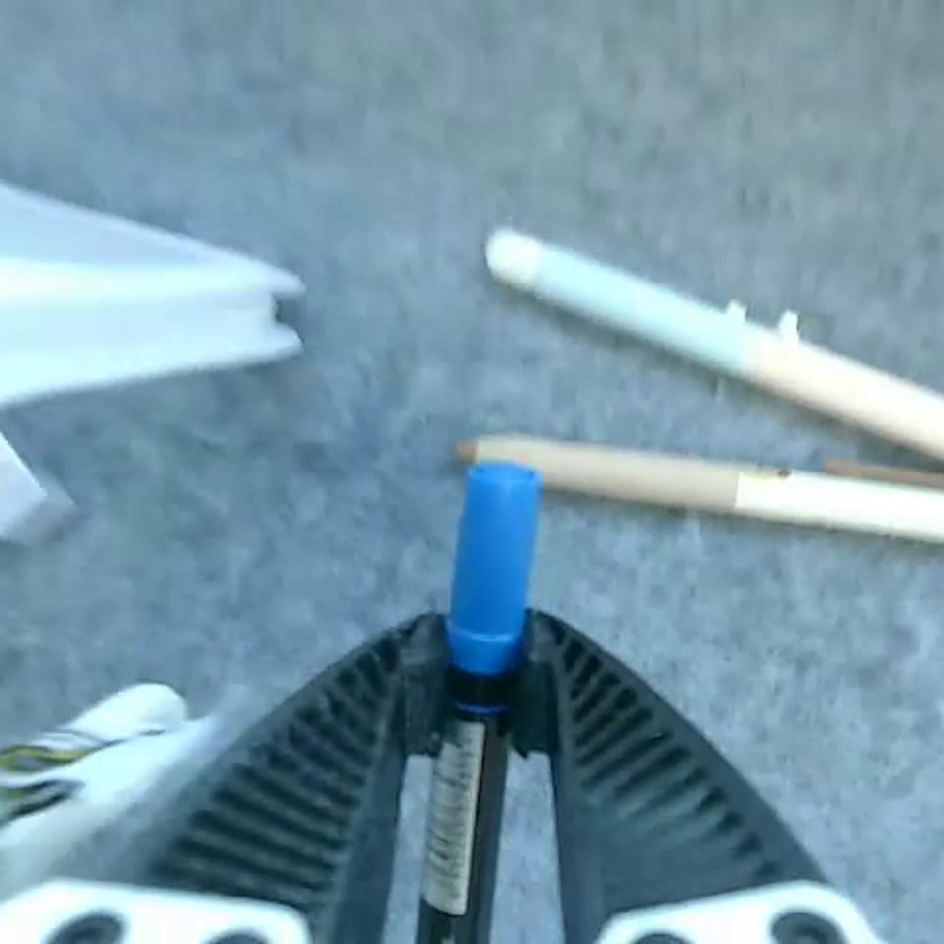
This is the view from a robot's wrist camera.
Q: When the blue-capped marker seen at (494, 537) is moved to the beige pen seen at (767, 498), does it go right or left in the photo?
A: right
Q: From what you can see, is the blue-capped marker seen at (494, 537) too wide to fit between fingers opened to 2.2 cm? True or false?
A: False.
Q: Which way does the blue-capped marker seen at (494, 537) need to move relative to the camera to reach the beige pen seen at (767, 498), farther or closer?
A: farther
